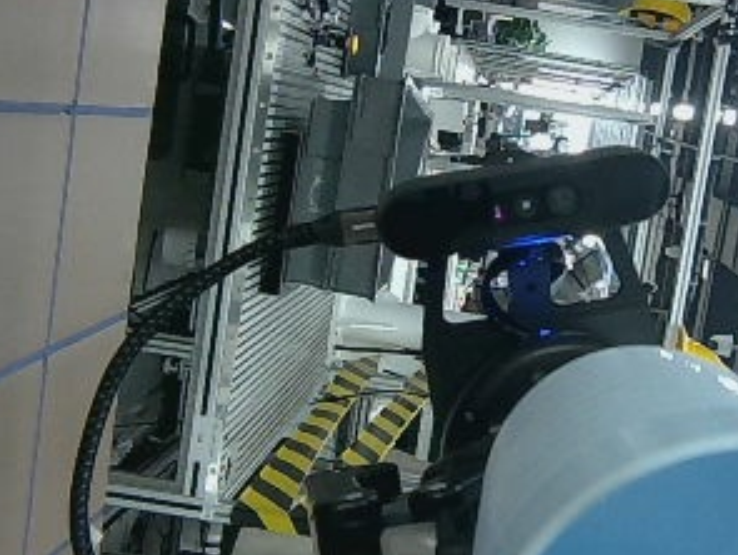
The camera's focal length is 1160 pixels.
1. Tell me whether the spot at pixel (506, 348) is closer to the camera than the spot at pixel (23, 118). True or false?
True
2. What's the depth of the spot at pixel (218, 363) in this frame?
About 1.994 m
3. dist the spot at pixel (449, 521) to the spot at pixel (8, 396)?
About 0.911 m
4. The spot at pixel (449, 521) and the spot at pixel (8, 396): which is further from the camera?
The spot at pixel (8, 396)
5. Estimate the camera's range to the spot at pixel (371, 166).
About 2.062 m
6. How far away from the viewer does the spot at pixel (56, 241) sit?
About 1.157 m
